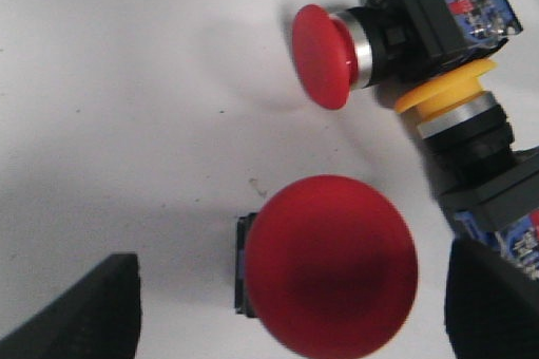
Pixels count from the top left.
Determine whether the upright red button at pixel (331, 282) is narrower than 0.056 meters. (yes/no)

Yes.

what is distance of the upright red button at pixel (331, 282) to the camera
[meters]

0.110

